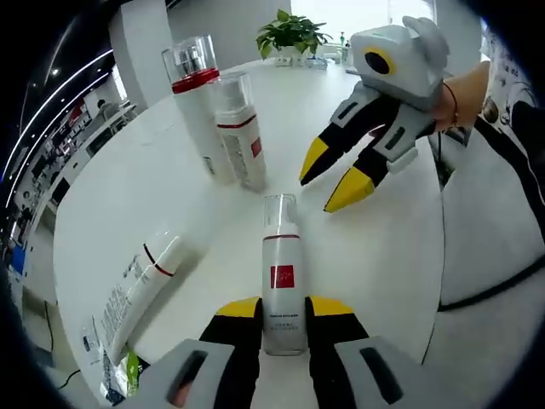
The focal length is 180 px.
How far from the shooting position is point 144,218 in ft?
0.622

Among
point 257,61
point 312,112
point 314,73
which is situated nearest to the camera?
point 312,112

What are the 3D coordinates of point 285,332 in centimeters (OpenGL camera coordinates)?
(0.3, -7.0, -9.1)

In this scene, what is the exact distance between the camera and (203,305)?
0.420 feet

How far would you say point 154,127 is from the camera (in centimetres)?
39.3

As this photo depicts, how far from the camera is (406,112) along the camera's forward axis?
4.21 inches

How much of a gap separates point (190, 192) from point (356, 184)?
18.7 cm

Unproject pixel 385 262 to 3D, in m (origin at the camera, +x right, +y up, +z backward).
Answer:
(0.092, -0.041, -0.135)

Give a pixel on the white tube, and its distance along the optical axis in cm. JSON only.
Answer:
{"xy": [140, 285], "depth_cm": 11.2}

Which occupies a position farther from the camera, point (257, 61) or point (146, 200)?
point (257, 61)

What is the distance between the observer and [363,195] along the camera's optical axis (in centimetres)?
13.7

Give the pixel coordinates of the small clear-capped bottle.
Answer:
(282, 277)

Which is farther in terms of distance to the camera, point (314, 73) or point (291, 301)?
point (314, 73)

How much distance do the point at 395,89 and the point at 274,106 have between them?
0.954 feet

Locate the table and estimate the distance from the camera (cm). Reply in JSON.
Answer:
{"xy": [400, 256], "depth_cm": 13.6}

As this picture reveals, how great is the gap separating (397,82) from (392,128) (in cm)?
4.2

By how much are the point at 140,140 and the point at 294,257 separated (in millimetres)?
527

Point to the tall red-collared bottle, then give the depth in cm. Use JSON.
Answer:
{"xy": [194, 106], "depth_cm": 12.2}

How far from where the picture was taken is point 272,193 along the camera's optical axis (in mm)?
190

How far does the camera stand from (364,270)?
134mm

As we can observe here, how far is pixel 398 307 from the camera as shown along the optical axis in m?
0.111

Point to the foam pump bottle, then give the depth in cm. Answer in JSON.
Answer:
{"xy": [238, 128], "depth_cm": 12.7}
